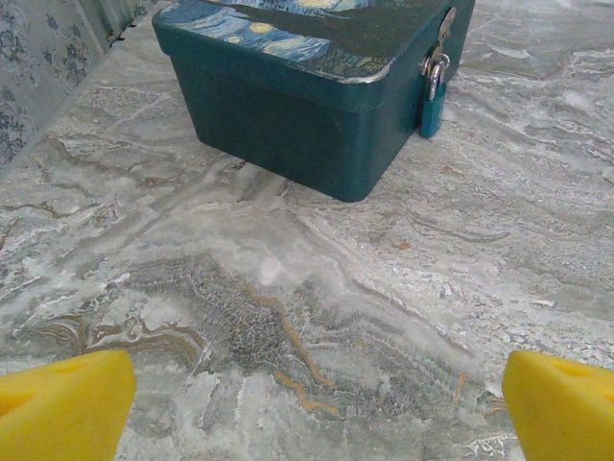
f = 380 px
The distance from the camera to the dark teal box near (288, 106) is 0.174 m.
Seen from the camera, the spot at pixel (175, 363) lies at a depth of 0.154 m.
As far as I can tell, the spot at pixel (460, 291) is 0.169 m from the camera.
The 3D distance between the dark teal box near (288, 106) and the small teal padlock near (433, 96) comes to 0.089 m.
